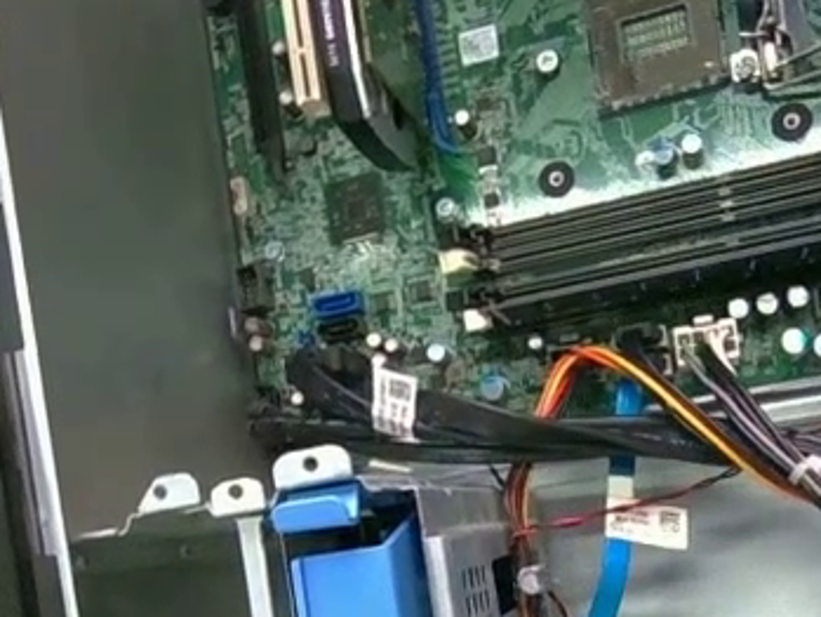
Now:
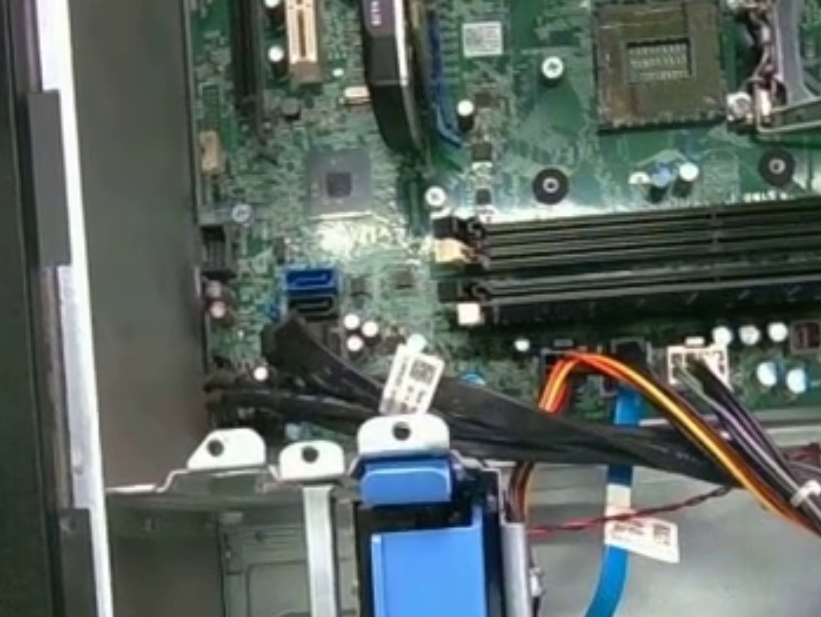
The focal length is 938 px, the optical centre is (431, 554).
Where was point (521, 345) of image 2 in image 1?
[534, 343]
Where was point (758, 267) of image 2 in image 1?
[778, 230]
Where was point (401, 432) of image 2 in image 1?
[310, 464]
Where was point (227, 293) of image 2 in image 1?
[265, 326]
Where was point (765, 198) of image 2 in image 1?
[780, 157]
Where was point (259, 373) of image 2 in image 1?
[296, 398]
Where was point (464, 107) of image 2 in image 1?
[461, 116]
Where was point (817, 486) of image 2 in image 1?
[818, 460]
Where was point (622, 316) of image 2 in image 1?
[637, 301]
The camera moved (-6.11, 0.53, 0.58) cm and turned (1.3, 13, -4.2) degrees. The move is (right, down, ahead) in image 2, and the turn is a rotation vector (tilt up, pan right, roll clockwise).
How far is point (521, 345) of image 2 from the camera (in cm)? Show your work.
Same point in image 1: (534, 343)
Lens distortion: small
Without the rotation = (534, 343) rotated by (-1.3, -13, 4.2) degrees = (335, 366)
Shift in x = 335 - 521 = -186 px
Pixels from centre = 335 - 431 = -96 px
Depth = (focal length × move right - pixels from centre × move ahead) / shift = (938 × (-6.11) - (-96) × 0.58) / (-186) = (-5731.18 - (-55.68)) / (-186) = -5675.5 / (-186) = 30.5 cm
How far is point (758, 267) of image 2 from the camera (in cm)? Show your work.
Same point in image 1: (778, 230)
Lens distortion: small
Without the rotation = (778, 230) rotated by (-1.3, -13, 4.2) degrees = (570, 288)
Shift in x = 570 - 758 = -188 px
Pixels from centre = 570 - 431 = 139 px
Depth = (focal length × move right - pixels from centre × move ahead) / shift = (938 × (-6.11) - 139 × 0.58) / (-188) = (-5731.18 - 80.62) / (-188) = -5811.8 / (-188) = 30.9 cm
